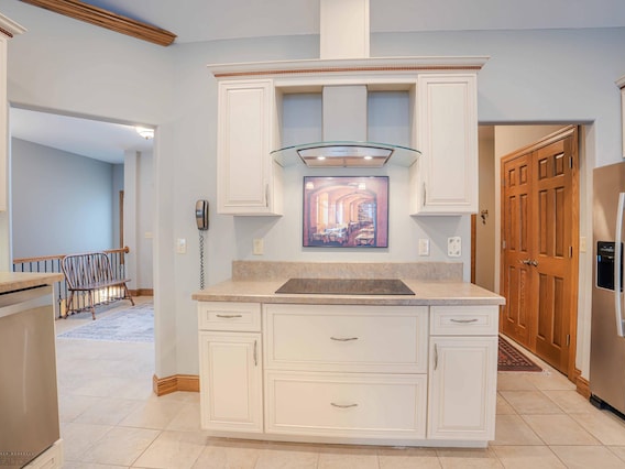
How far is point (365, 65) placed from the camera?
6.90 feet

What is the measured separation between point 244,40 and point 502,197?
132 inches

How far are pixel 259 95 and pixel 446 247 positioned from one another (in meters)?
1.75

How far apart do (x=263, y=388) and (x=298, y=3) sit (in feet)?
8.54

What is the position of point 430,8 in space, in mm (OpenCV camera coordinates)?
(852, -1623, 2244)

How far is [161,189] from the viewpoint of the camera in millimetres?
2585

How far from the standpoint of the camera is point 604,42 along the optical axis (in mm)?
2333

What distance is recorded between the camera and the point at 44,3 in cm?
215

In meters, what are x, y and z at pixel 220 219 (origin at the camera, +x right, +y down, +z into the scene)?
(-0.74, -0.12, 2.58)

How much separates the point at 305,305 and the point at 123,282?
4.76 m

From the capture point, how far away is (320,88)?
2.25m

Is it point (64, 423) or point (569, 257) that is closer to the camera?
point (64, 423)

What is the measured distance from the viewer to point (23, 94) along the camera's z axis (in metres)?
2.12

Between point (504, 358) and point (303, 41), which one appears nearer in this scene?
point (303, 41)

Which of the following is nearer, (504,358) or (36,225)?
(504,358)

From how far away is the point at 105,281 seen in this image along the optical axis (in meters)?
5.35

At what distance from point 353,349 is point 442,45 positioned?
2.32 metres

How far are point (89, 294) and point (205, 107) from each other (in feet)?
13.2

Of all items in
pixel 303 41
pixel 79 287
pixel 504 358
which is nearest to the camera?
pixel 303 41

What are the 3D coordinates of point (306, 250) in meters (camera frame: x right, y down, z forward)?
(-0.04, 0.12, 2.48)

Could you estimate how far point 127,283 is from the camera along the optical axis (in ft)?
20.5

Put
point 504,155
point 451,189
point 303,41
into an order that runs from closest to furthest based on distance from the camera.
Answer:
1. point 451,189
2. point 303,41
3. point 504,155

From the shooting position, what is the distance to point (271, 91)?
2187 millimetres
